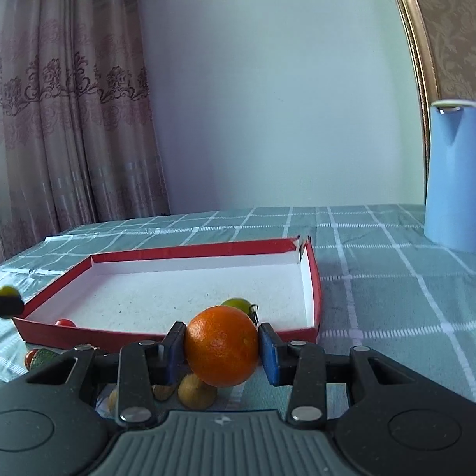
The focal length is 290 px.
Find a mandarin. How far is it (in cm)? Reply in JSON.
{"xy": [221, 348], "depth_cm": 11.5}
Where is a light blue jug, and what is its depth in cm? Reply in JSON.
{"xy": [463, 190], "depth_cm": 30.8}
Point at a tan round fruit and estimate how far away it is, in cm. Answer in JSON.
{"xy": [195, 394], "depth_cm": 17.3}
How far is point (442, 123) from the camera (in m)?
0.30
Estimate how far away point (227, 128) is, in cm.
118.3
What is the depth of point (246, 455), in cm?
4.5
